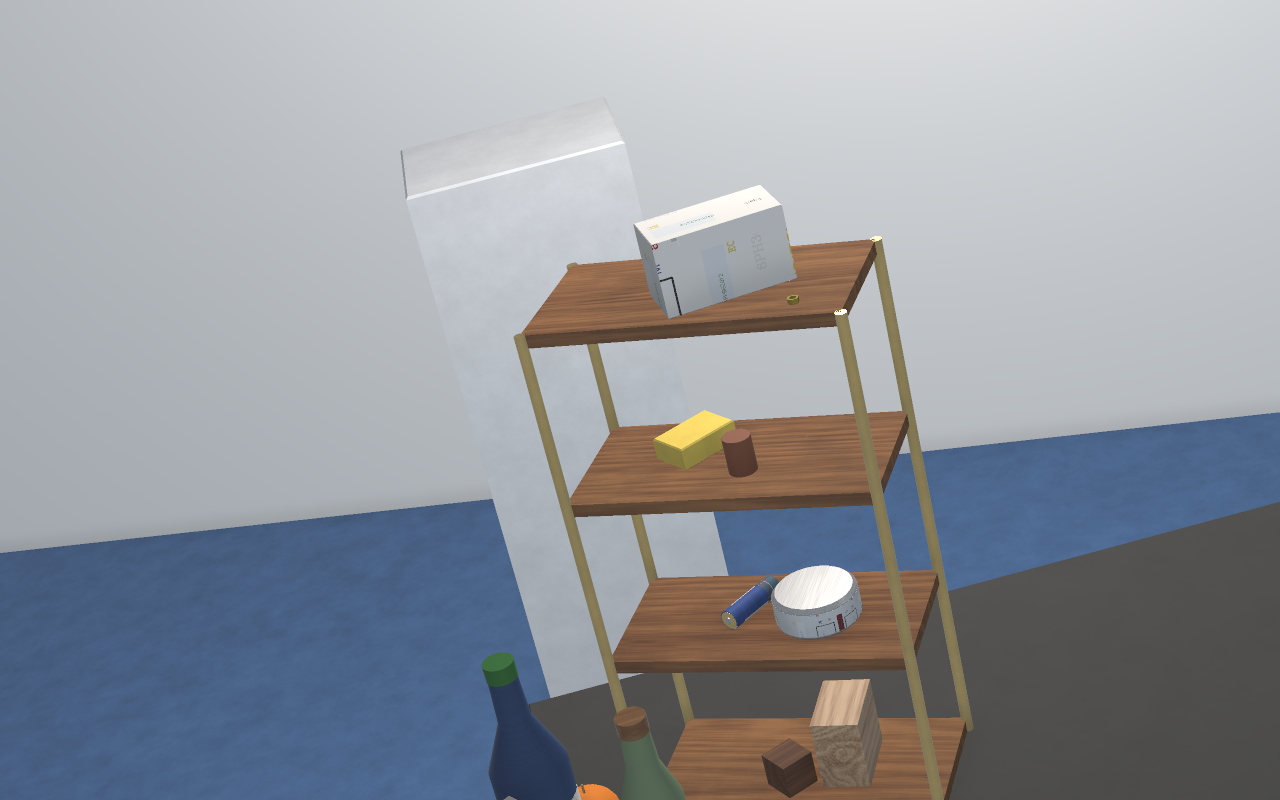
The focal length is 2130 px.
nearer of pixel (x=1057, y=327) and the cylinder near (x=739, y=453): The cylinder near (x=739, y=453).
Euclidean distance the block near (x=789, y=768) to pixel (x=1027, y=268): 7.4 ft.
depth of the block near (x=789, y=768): 7.0 ft.
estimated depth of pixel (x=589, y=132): 11.4 ft.
